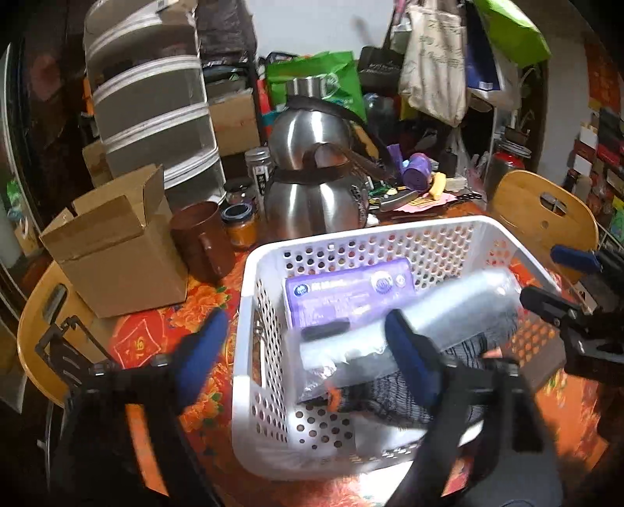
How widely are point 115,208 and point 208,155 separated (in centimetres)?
23.0

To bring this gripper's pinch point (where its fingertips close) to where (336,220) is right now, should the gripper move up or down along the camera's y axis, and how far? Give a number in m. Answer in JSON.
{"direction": "up", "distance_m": 0.070}

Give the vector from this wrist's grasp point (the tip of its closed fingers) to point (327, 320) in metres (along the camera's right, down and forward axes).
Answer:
(0.019, 0.026, 0.060)

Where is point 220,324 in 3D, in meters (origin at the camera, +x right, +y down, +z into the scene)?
(-0.039, 0.035, 0.101)

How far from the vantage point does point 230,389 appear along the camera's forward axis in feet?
0.760

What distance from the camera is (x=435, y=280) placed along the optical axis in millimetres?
287

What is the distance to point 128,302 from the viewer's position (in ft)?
0.999

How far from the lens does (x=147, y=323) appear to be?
1.017ft

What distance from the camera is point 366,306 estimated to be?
0.194 m

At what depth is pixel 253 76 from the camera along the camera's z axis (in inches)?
26.63

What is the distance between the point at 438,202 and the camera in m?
0.446

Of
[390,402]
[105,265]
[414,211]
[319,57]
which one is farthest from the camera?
[319,57]

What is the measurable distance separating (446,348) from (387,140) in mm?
998

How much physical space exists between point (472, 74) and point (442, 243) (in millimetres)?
611

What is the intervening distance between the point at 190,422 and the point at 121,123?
1.455 feet

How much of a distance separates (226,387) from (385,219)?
39.6 cm

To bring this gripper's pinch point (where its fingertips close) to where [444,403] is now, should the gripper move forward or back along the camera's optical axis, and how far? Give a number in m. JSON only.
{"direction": "back", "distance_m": 0.080}

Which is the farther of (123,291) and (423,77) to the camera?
(423,77)

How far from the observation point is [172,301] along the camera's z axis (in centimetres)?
33.2

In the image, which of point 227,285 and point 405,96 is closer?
point 227,285

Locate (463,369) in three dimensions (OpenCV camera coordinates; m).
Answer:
(0.055, 0.042, 0.062)

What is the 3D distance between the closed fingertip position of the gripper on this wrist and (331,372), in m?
0.050

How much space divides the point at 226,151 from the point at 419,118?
2.529ft

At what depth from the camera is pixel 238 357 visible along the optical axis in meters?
0.141

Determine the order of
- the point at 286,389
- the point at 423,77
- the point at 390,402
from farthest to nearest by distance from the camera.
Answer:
the point at 423,77, the point at 286,389, the point at 390,402

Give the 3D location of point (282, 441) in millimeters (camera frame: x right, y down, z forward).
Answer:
(-19, 161, 150)

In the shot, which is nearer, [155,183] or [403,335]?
[403,335]
